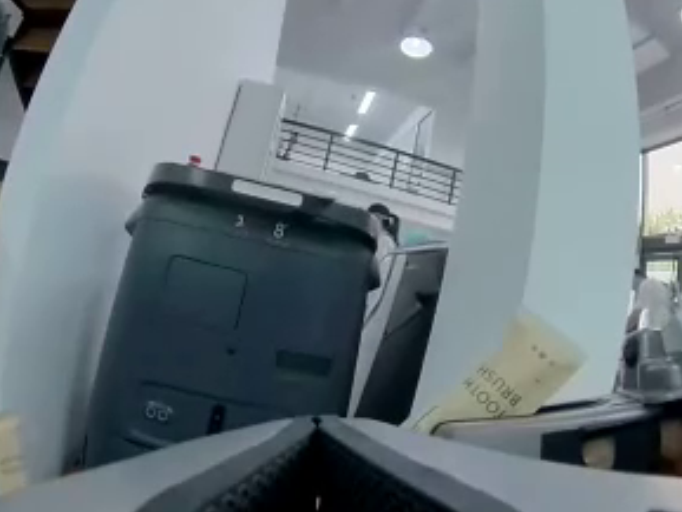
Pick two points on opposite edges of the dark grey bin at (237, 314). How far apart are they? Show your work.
Actual size ~ 50.9 cm
Edges: (114, 310), (354, 361)
Size in pixels = sqrt((354 - 114)**2 + (361 - 310)**2) = 245 px
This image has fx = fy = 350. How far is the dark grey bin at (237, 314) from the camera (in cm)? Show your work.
Distance = focal length * actual size / size in pixels = 350 * 50.9 / 245 = 72.7 cm
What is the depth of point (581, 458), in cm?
11.9
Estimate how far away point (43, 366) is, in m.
0.661
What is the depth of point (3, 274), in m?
0.545
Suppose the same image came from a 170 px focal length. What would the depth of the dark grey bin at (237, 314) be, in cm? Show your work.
Distance = focal length * actual size / size in pixels = 170 * 50.9 / 245 = 35.3 cm
